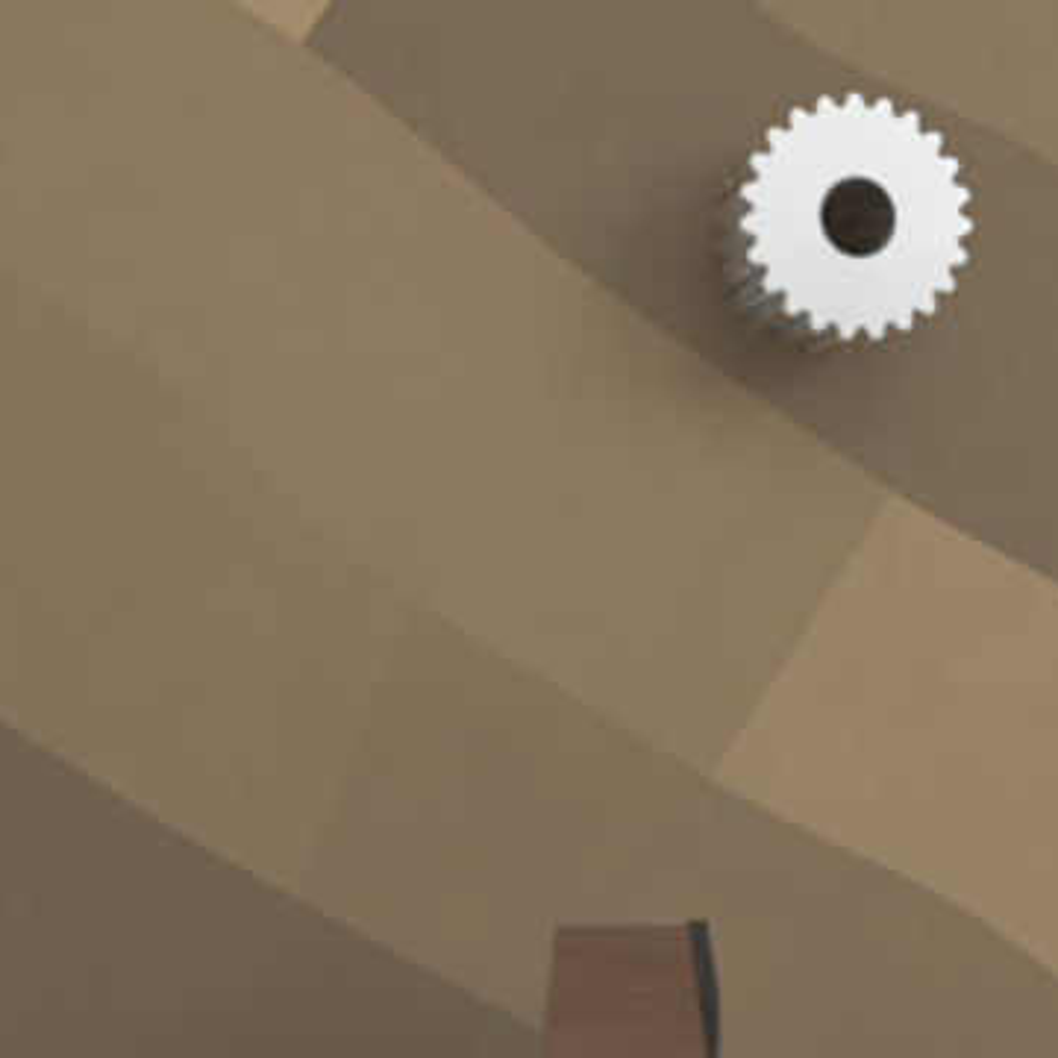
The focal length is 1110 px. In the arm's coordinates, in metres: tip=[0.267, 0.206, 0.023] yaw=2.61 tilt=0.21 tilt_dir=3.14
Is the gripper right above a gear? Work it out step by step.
Gear: at (874, 213)
Going straight down, the gripper lands at: (920, 885)
Error right in the image ≈ -0.012 m
Error up in the image ≈ 0.087 m
Image right, in the arm's axes = (cos(yaw), sin(yaw)) = (cos(2.61), sin(2.61)) = (-0.862, 0.507)
Image up, in the arm's axes = (-sin(yaw), cos(yaw)) = (-0.507, -0.862)
Move = error right × image right + error up × image up = -0.012 × (-0.862, 0.507) + 0.087 × (-0.507, -0.862) = (-0.034, -0.081) m
Goal = tip + move = (0.267, 0.206) + (-0.034, -0.081) = (0.233, 0.125) m
Length of the move = √((-0.034)² + (-0.081)²) = 0.088 m
Lined up (within 0.02 m)? 0.088 ≥ 0.02, so no
